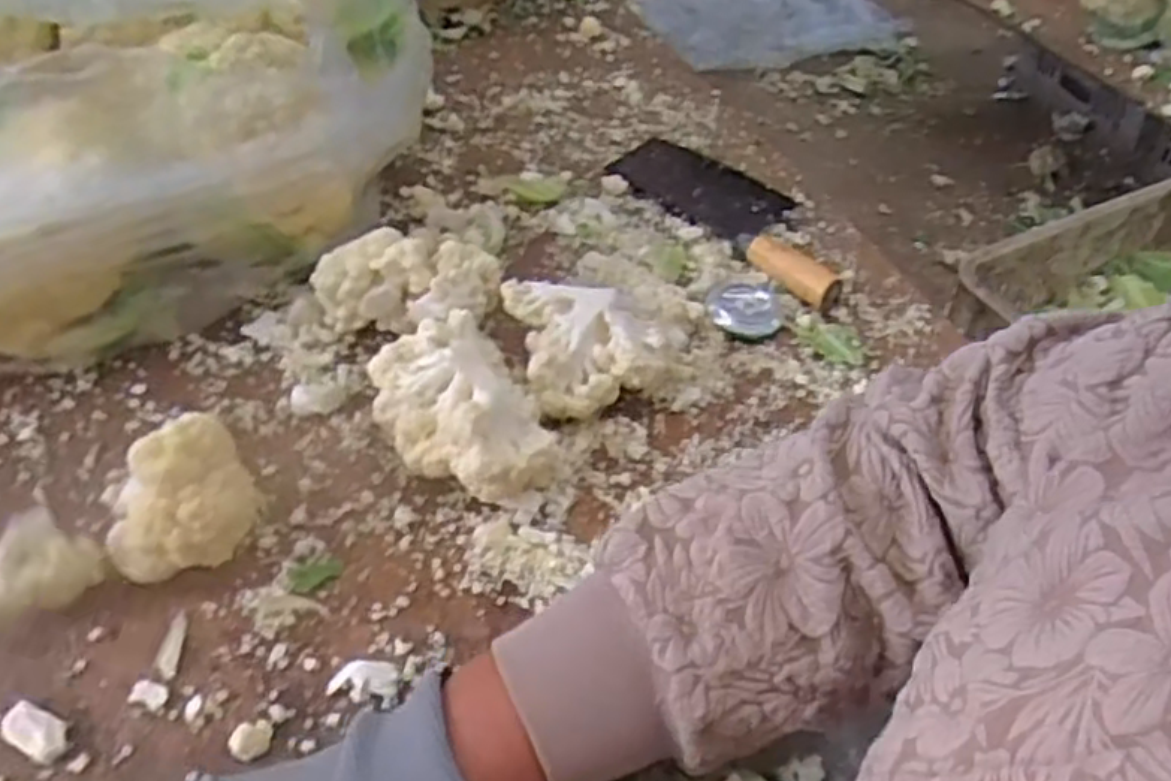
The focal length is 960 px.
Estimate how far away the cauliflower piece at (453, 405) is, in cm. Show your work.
Opposite edges: (404, 334), (514, 499)
True size ≈ 13.0 cm
Apparent size = sqrt((514 - 404)^2 + (499 - 334)^2) = 198 px
Distance = focal length * true size / apparent size = 960 * 13.0 / 198 = 63.0 cm
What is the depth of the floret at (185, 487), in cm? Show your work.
Opposite edges: (184, 413), (184, 570)
True size ≈ 8.9 cm
Apparent size = 570 - 413 = 157 px
Distance = focal length * true size / apparent size = 960 * 8.9 / 157 = 54.4 cm
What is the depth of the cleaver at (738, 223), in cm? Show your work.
Opposite edges: (630, 150), (841, 288)
True size ≈ 22.8 cm
Apparent size = sqrt((841 - 630)^2 + (288 - 150)^2) = 252 px
Distance = focal length * true size / apparent size = 960 * 22.8 / 252 = 86.9 cm
